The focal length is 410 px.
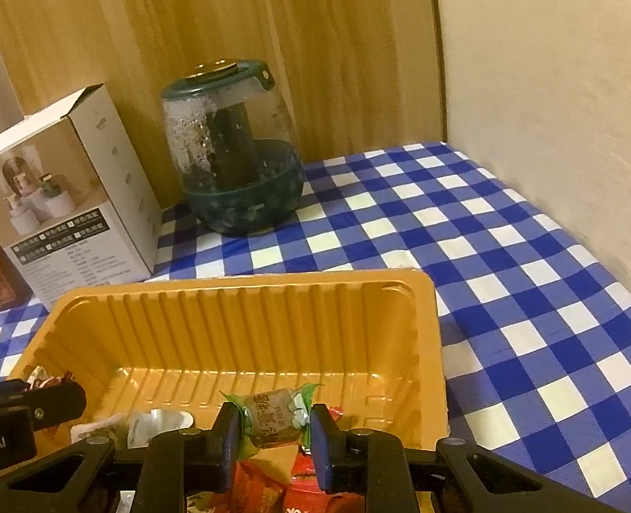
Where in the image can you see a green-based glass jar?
[235, 155]

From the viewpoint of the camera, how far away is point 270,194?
0.400 m

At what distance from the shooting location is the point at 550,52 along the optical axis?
307mm

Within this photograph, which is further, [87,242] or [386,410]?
[87,242]

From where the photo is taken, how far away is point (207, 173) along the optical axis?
14.59 inches

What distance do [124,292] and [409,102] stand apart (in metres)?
0.422

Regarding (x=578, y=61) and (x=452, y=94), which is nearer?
(x=578, y=61)

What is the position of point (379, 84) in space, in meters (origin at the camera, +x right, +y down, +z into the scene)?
(0.084, -0.218, 0.497)

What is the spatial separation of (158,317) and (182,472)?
0.226 metres

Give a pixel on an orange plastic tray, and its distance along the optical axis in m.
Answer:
(229, 329), 0.272 m

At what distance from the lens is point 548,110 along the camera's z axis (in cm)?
34.0

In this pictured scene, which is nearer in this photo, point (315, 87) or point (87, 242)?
point (87, 242)

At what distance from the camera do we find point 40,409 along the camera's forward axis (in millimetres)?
144

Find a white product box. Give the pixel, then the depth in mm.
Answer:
(73, 189), 324 mm

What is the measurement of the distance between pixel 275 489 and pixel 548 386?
18.5cm

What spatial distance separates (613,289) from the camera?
0.936 feet

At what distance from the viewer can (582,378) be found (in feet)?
0.766

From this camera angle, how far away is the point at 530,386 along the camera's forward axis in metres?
0.239

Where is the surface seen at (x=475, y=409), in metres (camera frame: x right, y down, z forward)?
(0.101, 0.091, 0.234)

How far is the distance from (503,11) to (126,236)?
1.435 ft
